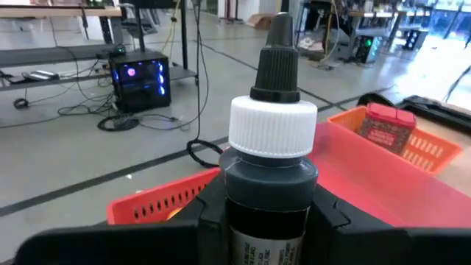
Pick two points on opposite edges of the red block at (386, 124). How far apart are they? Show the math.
Physical span: about 6.3 cm
Edges: (366, 114), (409, 136)
Span in the image = sqrt((409 - 366)^2 + (136 - 114)^2) = 48 px
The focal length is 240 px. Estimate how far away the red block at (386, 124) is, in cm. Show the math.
Depth = focal length * physical span / span in the image = 240 * 6.3 / 48 = 31.5 cm
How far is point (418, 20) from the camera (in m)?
4.50
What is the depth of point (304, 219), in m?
0.07
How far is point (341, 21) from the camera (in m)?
4.10
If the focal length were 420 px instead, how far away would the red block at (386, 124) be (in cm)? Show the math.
Depth = focal length * physical span / span in the image = 420 * 6.3 / 48 = 55.1 cm
